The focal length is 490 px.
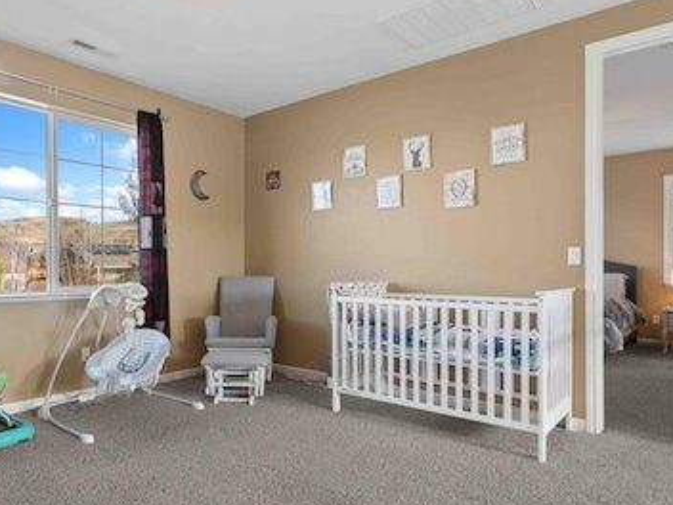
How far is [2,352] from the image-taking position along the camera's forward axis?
9.73 feet

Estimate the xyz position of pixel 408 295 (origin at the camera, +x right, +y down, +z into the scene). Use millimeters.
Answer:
(507, 335, 3894)

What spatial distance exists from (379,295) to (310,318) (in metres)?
0.85

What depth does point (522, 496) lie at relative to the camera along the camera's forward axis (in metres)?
2.28

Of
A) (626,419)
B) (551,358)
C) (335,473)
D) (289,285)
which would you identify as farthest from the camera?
(289,285)

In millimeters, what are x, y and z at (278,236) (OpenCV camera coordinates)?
(-599, -153, 4708)

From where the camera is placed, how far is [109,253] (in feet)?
12.4

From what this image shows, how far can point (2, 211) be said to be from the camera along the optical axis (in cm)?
305

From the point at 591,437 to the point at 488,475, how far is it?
0.96 meters

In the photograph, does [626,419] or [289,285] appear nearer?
[626,419]

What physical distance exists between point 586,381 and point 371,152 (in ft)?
7.19

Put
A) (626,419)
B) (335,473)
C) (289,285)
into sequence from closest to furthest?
(335,473) → (626,419) → (289,285)

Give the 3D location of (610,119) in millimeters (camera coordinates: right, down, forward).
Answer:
(2759, -1370, 5708)

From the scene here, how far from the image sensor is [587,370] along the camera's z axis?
3.22 metres

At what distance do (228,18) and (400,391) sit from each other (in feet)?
8.49

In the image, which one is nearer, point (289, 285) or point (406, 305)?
point (406, 305)

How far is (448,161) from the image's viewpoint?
3.78 metres

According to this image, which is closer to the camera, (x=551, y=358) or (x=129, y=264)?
(x=551, y=358)

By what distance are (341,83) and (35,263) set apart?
9.30ft

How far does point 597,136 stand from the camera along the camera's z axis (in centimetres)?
325

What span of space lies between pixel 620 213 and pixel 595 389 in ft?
15.8

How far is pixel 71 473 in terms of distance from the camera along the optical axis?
7.18 ft

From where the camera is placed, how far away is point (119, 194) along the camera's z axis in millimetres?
3857
